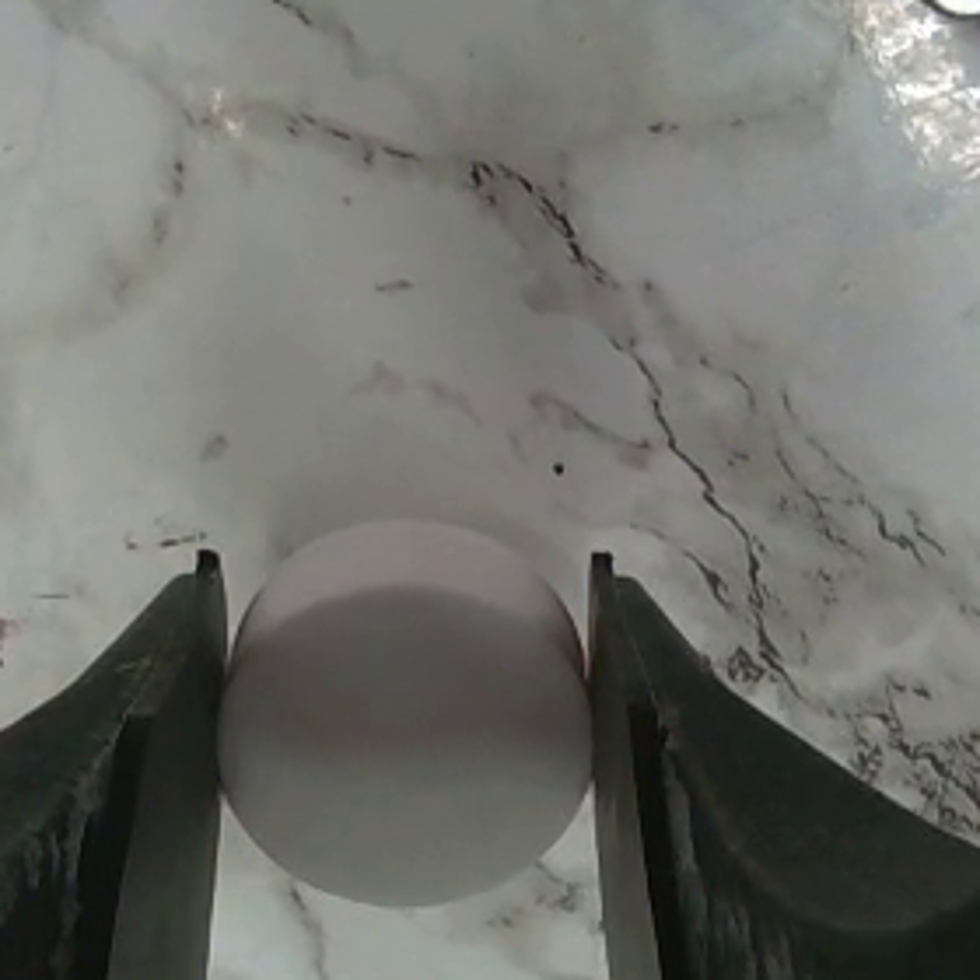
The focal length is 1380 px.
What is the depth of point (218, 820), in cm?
11.7
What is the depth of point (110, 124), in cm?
14.1
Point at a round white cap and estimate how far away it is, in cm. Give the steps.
Pixel: (400, 705)
Opposite edges: (404, 519), (404, 904)
Size in the image = 904 − 519 = 385 px
True size ≈ 4.1 cm
Distance from the camera = focal length × true size / size in the image = 1380 × 4.1 / 385 = 14.7 cm
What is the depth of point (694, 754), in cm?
9.3
